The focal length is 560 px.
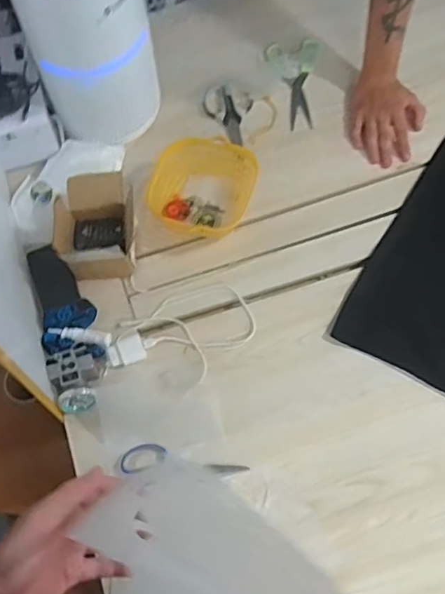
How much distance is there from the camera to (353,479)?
2.646ft

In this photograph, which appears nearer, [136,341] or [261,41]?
[136,341]

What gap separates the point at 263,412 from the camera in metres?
0.85

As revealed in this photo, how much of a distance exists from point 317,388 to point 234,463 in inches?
6.73

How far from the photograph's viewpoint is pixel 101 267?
941 mm

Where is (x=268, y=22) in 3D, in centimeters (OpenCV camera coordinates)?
(8.6, -53.7, 120.7)

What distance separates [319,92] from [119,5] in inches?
16.96

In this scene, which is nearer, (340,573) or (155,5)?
(340,573)

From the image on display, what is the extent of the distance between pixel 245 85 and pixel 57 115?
0.37m

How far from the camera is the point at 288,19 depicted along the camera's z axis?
3.942 ft

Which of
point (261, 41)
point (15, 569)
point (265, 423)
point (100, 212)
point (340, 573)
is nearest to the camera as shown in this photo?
point (15, 569)

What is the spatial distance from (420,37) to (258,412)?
0.93 m

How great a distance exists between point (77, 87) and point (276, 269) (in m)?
0.46

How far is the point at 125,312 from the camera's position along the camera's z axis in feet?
3.04

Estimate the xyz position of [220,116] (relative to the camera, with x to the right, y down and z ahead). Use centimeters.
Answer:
(-0.8, -33.3, 110.8)

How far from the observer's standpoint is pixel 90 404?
32.32 inches

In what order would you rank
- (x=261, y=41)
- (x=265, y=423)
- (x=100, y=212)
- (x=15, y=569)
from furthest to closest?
(x=261, y=41) > (x=100, y=212) > (x=265, y=423) > (x=15, y=569)

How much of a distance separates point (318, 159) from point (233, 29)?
36.1 cm

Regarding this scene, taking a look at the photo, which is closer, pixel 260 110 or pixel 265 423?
pixel 265 423

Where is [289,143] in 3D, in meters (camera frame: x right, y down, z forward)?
(0.118, -0.276, 1.090)

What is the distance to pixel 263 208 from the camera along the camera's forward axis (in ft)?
3.37

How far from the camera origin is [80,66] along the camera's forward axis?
0.95m

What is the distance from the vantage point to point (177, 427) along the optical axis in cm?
82.9
